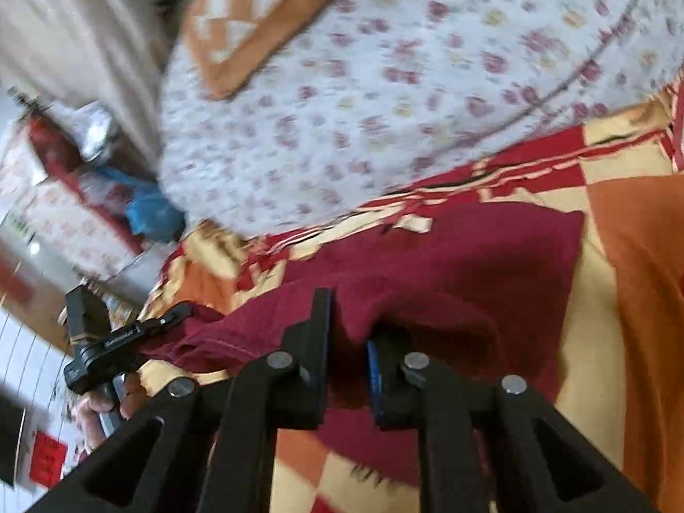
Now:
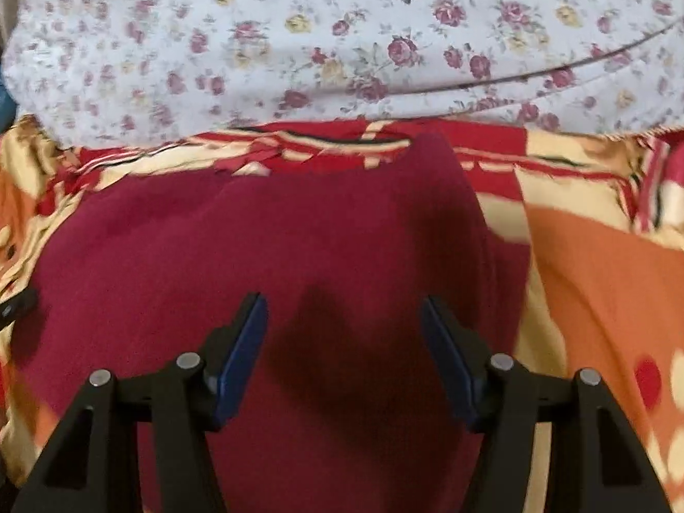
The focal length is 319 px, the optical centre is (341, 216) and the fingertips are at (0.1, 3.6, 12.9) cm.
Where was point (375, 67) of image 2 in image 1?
[465, 124]
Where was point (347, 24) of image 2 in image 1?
[435, 100]
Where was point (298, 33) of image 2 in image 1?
[407, 116]
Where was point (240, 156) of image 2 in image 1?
[398, 212]
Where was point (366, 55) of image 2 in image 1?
[456, 118]
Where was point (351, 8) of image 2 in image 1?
[432, 87]
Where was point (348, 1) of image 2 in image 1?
[429, 82]
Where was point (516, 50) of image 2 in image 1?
[549, 70]
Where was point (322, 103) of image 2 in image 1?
[441, 160]
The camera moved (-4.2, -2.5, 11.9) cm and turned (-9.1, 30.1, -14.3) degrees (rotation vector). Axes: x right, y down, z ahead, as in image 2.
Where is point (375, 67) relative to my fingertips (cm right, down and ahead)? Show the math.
Same point in image 1: (465, 124)
Lens distortion: too large to triangulate
Estimated depth ≈ 25.7 cm
Right of the camera ≈ 3.0 cm
Down from the camera ≈ -13.1 cm
Offset = (right, down, depth) - fingertips = (3.0, -13.1, 25.7) - (0.1, 3.6, 12.9) = (2.9, -16.7, 12.8) cm
Between the fingers? no
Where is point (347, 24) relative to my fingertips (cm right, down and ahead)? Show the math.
Same point in image 1: (435, 100)
Lens distortion: too large to triangulate
Estimated depth ≈ 25.2 cm
Right of the camera ≈ 0.6 cm
Down from the camera ≈ -17.5 cm
Offset = (right, down, depth) - fingertips = (0.6, -17.5, 25.2) - (0.1, 3.6, 12.9) = (0.5, -21.1, 12.3) cm
Between the fingers? no
